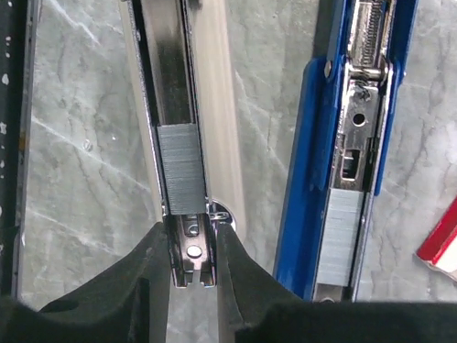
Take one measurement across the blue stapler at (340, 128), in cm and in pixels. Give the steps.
Physical size ≈ 3.5 cm
Endpoints: (298, 119), (387, 138)
Size in pixels = √((387 - 298)² + (138 - 119)²) = 91 px
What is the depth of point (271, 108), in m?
0.162
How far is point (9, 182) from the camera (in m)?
0.177
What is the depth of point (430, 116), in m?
0.157
